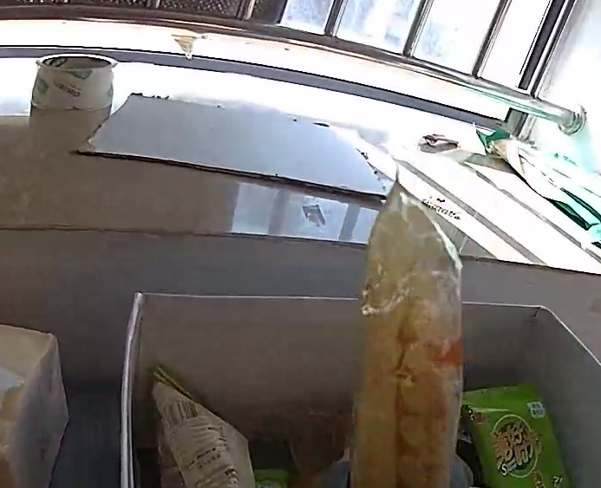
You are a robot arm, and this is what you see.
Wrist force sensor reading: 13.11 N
1. Camera-to-surface at x=469, y=328 range? (in millimetres) Digits only.
348
2. Which has the lower depth value, the surface at x=11, y=289 or the point @ x=408, y=400?
point @ x=408, y=400
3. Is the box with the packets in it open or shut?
Open
4. distance from camera to the surface at x=217, y=50? (in millimetres) Digits only.
759
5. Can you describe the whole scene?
An open box holding a few snack packets sits in front of a sunlit surface beside a barred window. A long, clear-wrapped item with yellowish-brown contents stands up in the foreground. A roll of tape and a flat grey panel lie further back, with a green and white wrapper off to the right.
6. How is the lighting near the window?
Very bright and overexposed
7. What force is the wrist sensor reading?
13.11 N
